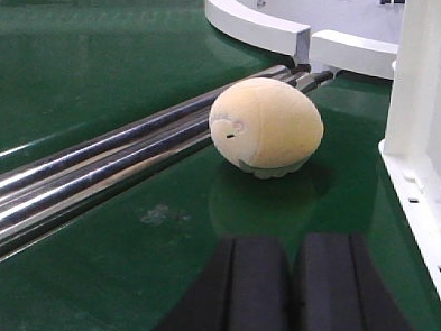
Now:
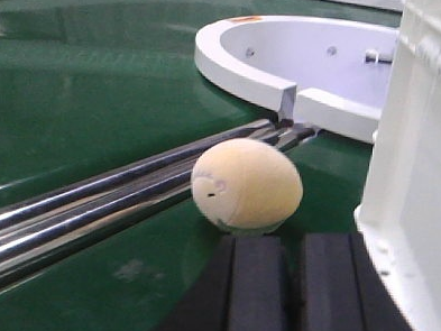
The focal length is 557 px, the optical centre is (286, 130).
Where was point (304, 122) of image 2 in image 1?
[322, 66]
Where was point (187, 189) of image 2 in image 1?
[208, 136]
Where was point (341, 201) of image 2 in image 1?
[365, 137]
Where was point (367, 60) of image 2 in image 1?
[382, 1]
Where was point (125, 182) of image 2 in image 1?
[144, 134]
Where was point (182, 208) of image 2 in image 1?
[204, 154]
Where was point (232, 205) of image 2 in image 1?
[253, 145]
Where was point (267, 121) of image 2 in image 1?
[283, 67]
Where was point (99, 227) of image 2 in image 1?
[123, 177]
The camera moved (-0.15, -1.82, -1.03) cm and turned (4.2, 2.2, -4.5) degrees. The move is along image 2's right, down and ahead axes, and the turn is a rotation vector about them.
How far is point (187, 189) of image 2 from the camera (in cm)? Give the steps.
Same point in image 1: (208, 136)
Lens distortion: small
With the camera's turn undone = (208, 136) rotated by (-4.2, -2.2, 4.5) degrees = (184, 170)
Parallax in y = 170 - 189 = -19 px
Pixels from centre = 170 - 130 = 40 px
Depth = (focal length * move down - pixels from centre * move ahead) / parallax = (557 * (-1.82) - 40 * (-1.03)) / (-19) = (-1013.74 - (-41.2)) / (-19) = -972.54 / (-19) = 51.2 cm
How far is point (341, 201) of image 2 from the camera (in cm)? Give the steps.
Same point in image 1: (365, 137)
Lens distortion: small
With the camera's turn undone = (365, 137) rotated by (-4.2, -2.2, 4.5) degrees = (341, 183)
Parallax in y = 183 - 201 = -18 px
Pixels from centre = 183 - 130 = 53 px
Depth = (focal length * move down - pixels from centre * move ahead) / parallax = (557 * (-1.82) - 53 * (-1.03)) / (-18) = (-1013.74 - (-54.59)) / (-18) = -959.15 / (-18) = 53.3 cm
